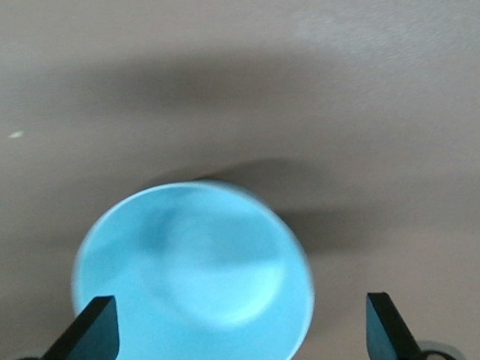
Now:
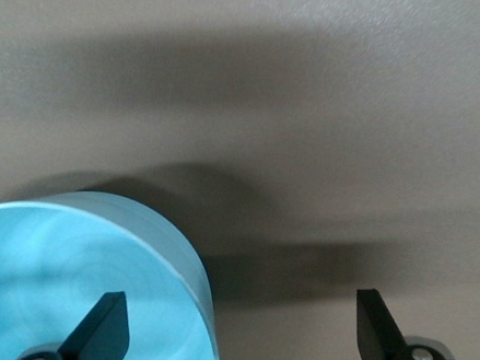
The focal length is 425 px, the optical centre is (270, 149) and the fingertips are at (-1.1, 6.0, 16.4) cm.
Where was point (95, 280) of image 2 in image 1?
[204, 248]
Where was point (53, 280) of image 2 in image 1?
[171, 249]
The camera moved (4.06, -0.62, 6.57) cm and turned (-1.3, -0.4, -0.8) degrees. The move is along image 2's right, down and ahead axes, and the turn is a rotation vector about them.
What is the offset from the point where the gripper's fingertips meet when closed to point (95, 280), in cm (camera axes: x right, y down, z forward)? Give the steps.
In image 1: (204, 248)
Lens distortion: small
Without the rotation = (204, 248) rotated by (1.3, 0.4, 0.8) degrees = (206, 237)
Parallax in x = 206 − 95 = 111 px
Pixels from centre = 206 − 270 = -64 px
Depth = (focal length × move right − pixels from centre × move ahead) ÷ parallax = (425 × 4.06 − (-64) × 6.57) ÷ 111 = (1725.5 − (-420.48)) ÷ 111 = 2145.98 ÷ 111 = 19.3 cm
Right of the camera = (x − centre x) × depth ÷ focal length = (95 − 270) × 19.3 ÷ 425 = -7.9 cm
Down from the camera = (y − centre y) × depth ÷ focal length = (280 − 149) × 19.3 ÷ 425 = 5.9 cm
From the fingertips = (right, down, depth) − fingertips = (-7.9, 5.9, 19.3) − (-1.1, 6.0, 16.4) = (-6.8, -0.1, 2.9) cm
Would the fingertips close on that exact spot? no
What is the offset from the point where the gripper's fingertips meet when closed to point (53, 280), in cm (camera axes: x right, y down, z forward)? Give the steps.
In image 1: (171, 249)
Lens distortion: small
Without the rotation = (171, 249) rotated by (1.3, 0.4, 0.8) degrees = (173, 237)
Parallax in x = 173 − 53 = 120 px
Pixels from centre = 173 − 270 = -97 px
Depth = (focal length × move right − pixels from centre × move ahead) ÷ parallax = (425 × 4.06 − (-97) × 6.57) ÷ 120 = (1725.5 − (-637.29)) ÷ 120 = 2362.79 ÷ 120 = 19.7 cm
Right of the camera ≈ -10.2 cm
Down from the camera ≈ 6.2 cm
From the fingertips = (right, down, depth) − fingertips = (-10.2, 6.2, 19.7) − (-1.1, 6.0, 16.4) = (-9.1, 0.2, 3.3) cm
Would the fingertips close on that exact spot? no
